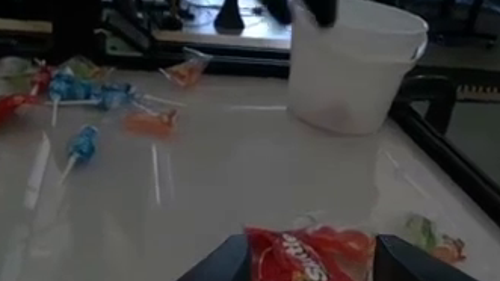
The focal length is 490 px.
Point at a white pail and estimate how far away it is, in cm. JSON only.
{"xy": [355, 62], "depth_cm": 45.9}
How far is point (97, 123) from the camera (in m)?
0.460
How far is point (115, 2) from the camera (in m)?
0.605
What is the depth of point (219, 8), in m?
3.530
